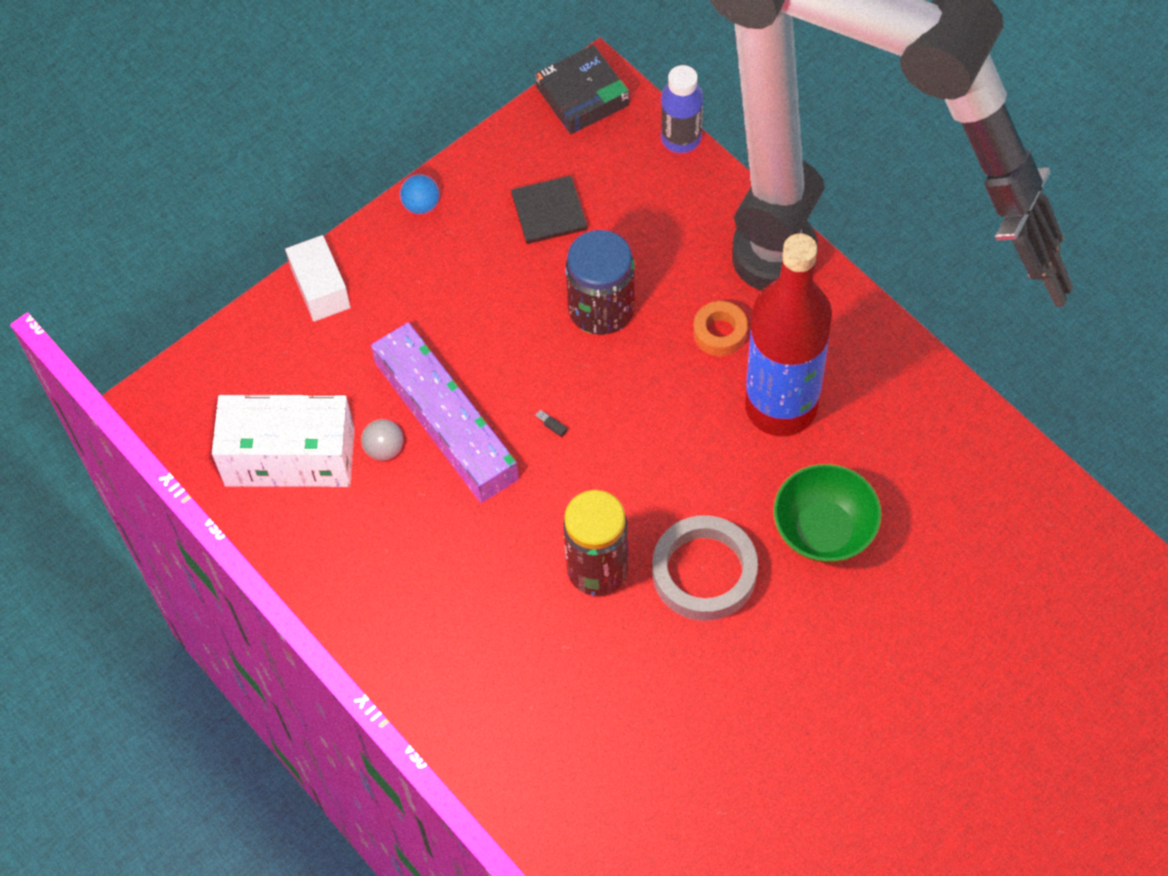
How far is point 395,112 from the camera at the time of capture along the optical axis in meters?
3.123

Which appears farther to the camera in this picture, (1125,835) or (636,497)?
(636,497)

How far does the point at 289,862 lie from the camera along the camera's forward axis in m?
2.604

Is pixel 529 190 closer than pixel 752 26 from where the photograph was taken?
No

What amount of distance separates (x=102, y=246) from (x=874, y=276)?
110.2cm

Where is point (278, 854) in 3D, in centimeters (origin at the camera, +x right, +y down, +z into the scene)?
(-37.7, 51.4, 261.0)

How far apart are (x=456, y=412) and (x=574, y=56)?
47.3 cm

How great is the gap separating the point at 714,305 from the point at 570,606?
1.207 ft

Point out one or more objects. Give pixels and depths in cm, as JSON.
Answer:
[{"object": "jar", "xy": [596, 542], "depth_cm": 198.8}]

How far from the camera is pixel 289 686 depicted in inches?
82.16

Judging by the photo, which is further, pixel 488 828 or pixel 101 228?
pixel 101 228

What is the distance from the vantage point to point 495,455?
212.8 cm

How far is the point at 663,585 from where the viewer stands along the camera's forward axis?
81.72 inches

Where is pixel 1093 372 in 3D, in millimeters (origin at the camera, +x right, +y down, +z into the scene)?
(698, -90, 2892)

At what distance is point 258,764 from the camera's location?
2664 millimetres

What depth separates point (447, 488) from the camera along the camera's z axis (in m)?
2.158

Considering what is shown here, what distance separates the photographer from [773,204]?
7.011 feet

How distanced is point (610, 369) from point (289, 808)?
0.786 meters
